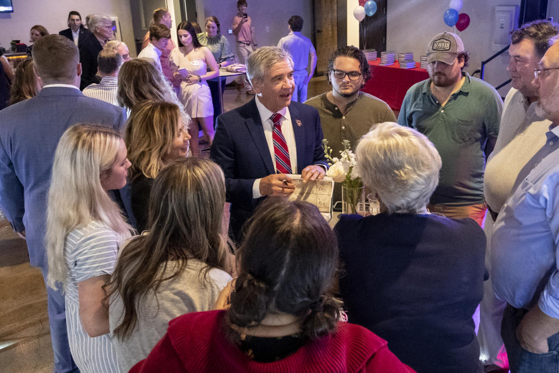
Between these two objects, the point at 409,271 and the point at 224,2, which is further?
the point at 224,2

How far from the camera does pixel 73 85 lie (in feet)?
8.30

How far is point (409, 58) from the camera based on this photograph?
732cm

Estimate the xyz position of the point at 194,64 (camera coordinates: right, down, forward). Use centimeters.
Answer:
(-106, -152, 564)

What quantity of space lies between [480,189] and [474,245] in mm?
1649

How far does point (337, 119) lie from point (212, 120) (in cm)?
343

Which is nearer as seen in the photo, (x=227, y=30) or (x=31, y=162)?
(x=31, y=162)

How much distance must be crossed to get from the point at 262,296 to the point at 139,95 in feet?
8.54

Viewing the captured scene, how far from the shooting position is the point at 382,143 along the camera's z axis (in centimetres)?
147

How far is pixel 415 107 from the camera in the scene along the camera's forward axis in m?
3.03

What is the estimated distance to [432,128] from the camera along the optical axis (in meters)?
2.90

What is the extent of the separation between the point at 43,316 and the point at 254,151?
210 cm

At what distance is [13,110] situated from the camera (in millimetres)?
2402

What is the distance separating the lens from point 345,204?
218cm

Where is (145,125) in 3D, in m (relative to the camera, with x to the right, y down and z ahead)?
(-0.65, -0.30, 2.21)

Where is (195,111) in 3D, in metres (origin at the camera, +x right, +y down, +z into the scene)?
(-1.06, -0.94, 5.69)

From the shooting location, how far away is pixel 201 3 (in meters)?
10.8

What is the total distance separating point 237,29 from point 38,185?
9006 millimetres

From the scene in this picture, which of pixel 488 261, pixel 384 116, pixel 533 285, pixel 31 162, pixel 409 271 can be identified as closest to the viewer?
pixel 409 271

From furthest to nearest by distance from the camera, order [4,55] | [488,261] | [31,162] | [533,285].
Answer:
[4,55], [31,162], [488,261], [533,285]

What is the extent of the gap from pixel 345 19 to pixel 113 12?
6050mm

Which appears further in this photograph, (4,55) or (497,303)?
(4,55)

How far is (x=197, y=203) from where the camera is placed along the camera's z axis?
1343 millimetres
